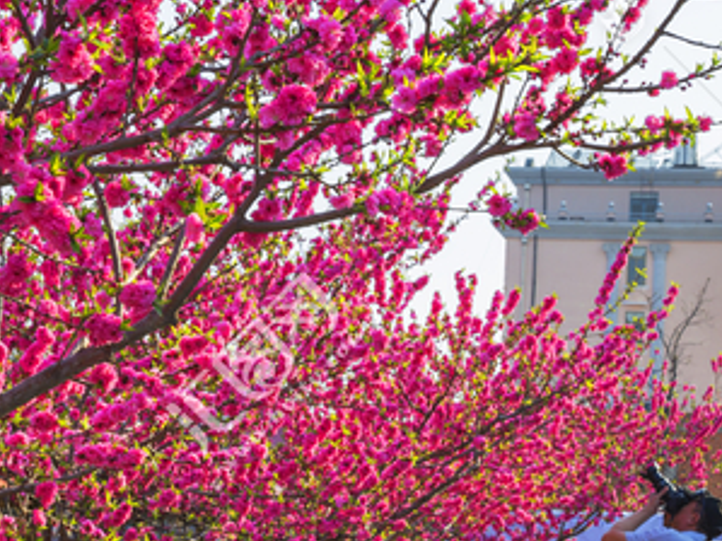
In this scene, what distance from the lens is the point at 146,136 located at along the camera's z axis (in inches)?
147

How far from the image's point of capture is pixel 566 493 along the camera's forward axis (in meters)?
16.4

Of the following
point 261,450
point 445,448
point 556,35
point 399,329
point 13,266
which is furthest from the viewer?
point 399,329

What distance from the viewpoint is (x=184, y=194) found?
3679 millimetres

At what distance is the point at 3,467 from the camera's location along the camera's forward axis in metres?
6.65

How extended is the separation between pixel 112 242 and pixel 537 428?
7.88 m

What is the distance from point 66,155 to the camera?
3.48m

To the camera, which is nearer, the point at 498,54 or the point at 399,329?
the point at 498,54

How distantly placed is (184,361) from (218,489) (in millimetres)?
2915

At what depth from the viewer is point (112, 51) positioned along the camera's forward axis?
3940 millimetres

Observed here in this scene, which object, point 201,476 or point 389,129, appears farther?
point 201,476

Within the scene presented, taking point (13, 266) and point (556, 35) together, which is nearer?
point (13, 266)

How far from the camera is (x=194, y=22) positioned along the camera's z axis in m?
4.41

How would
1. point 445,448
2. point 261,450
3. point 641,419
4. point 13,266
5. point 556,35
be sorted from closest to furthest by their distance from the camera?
point 13,266 < point 556,35 < point 261,450 < point 445,448 < point 641,419

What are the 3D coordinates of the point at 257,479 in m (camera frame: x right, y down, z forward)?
(-0.63, 1.27, 7.92)

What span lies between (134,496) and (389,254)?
3070mm

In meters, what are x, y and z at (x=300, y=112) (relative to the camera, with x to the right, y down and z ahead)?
(-0.17, -0.45, 3.76)

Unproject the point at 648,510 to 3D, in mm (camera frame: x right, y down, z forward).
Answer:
(1655, 1388, 7619)

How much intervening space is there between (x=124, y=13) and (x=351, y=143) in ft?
2.65

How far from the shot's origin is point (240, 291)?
795cm

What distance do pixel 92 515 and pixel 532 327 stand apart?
5160mm

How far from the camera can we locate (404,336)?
400 inches

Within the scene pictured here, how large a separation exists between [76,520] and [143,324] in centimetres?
377
